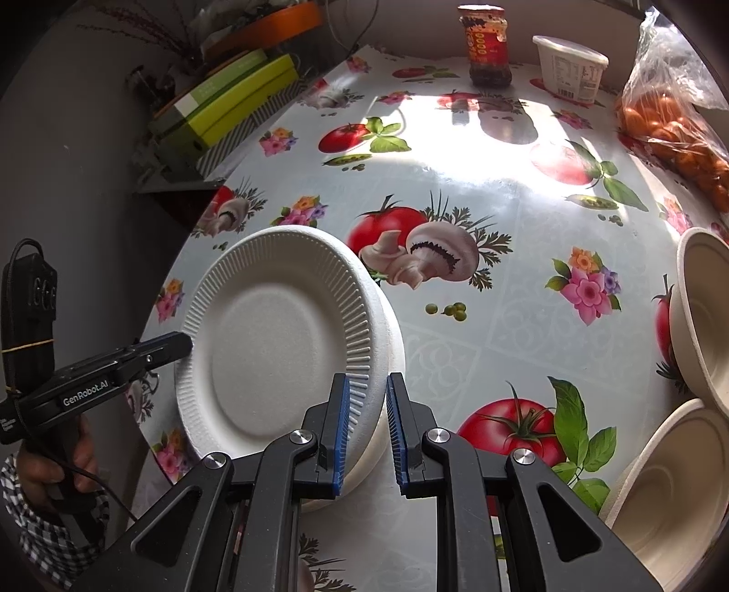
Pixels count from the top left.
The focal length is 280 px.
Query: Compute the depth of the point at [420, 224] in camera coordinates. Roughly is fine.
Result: Close to 20 centimetres.
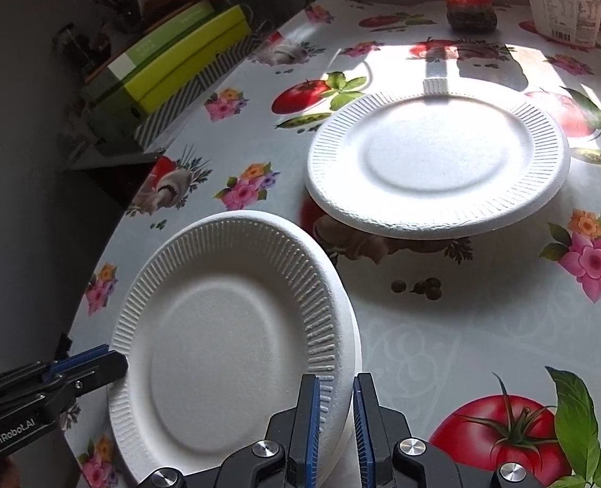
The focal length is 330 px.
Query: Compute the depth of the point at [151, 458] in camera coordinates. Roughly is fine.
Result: Close to 15 centimetres.
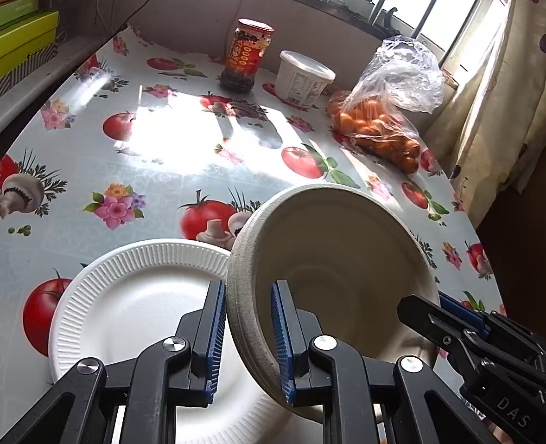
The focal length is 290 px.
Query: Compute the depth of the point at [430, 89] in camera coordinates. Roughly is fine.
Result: Close to 40 centimetres.
